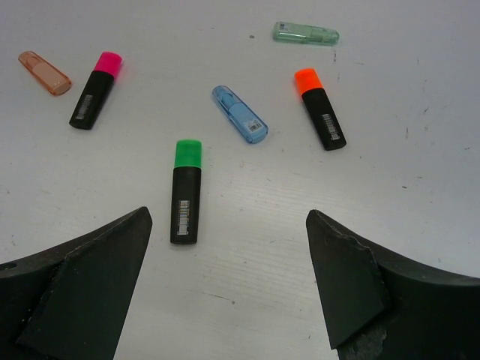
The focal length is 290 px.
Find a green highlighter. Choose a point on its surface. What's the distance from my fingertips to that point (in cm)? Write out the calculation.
Where the fingertips would meet: at (227, 217), depth ≈ 14.9 cm
Green highlighter: at (186, 191), depth ≈ 27.5 cm
Forward = object depth - fingertip depth = 27.5 - 14.9 = 12.6 cm
Right of the fingertips ≈ -4.4 cm
Down from the fingertips ≈ -1.0 cm
Straight-line distance = sqrt(forward^2 + right^2 + down^2) = sqrt(12.6^2 + (-4.4)^2 + (-1.0)^2) = 13.4 cm
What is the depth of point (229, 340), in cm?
23.4
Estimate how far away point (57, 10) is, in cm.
41.3
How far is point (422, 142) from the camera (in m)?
0.315
